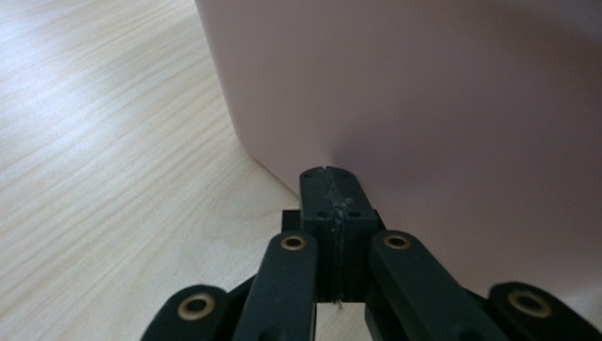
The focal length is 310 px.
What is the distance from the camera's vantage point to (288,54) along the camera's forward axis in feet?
0.275

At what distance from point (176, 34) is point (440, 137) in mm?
223

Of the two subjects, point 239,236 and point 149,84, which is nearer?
point 239,236

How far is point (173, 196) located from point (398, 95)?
0.430 ft

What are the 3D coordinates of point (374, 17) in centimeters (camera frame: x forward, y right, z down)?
(6.1, 1.5, -3.0)

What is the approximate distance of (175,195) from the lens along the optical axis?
0.529ft

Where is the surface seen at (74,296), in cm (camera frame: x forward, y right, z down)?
(13.5, -10.0, 5.6)

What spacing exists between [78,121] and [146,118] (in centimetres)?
4.1

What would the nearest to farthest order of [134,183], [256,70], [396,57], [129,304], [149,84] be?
[396,57], [256,70], [129,304], [134,183], [149,84]

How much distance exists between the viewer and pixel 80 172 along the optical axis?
0.167 meters

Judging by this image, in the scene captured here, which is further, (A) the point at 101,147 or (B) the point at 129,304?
(A) the point at 101,147

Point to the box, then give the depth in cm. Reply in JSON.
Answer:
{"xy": [428, 107], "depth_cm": 6.5}

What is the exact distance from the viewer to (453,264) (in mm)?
93

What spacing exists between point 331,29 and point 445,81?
2.8cm

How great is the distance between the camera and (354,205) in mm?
84

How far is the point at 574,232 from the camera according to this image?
6.0 cm

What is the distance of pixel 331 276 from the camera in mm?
80

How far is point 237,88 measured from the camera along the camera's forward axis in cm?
12.5
